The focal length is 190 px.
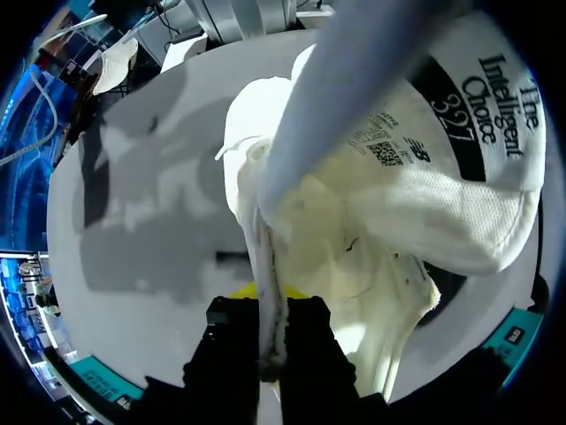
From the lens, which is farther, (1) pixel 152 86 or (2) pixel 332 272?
(1) pixel 152 86

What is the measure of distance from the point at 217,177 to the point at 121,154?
7.72 inches

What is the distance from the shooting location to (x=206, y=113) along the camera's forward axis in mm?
195

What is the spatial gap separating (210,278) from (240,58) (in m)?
0.29

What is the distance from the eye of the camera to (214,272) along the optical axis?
176 millimetres

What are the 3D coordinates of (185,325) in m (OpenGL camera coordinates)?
(-0.109, -0.135, -0.174)

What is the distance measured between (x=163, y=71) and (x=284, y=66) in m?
0.23

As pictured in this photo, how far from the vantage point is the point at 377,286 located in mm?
152

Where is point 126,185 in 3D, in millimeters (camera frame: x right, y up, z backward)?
(-216, 38, -202)

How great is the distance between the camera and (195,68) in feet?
0.69

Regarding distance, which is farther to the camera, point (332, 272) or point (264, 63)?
point (264, 63)

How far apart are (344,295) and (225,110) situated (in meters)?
0.24

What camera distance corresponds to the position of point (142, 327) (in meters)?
0.18

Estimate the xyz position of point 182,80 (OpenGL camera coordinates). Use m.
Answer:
(-0.146, 0.204, -0.209)

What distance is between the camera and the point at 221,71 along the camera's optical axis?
20.1 centimetres

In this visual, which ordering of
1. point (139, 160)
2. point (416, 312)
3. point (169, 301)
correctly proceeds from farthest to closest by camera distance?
point (139, 160) > point (169, 301) > point (416, 312)

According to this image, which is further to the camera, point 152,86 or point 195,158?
point 152,86

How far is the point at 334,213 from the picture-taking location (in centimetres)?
15.7

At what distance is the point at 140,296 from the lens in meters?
0.18

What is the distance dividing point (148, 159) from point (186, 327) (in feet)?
0.71

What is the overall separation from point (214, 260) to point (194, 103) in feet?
0.65

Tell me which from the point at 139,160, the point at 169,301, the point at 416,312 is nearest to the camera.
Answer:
the point at 416,312

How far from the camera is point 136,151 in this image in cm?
20.5
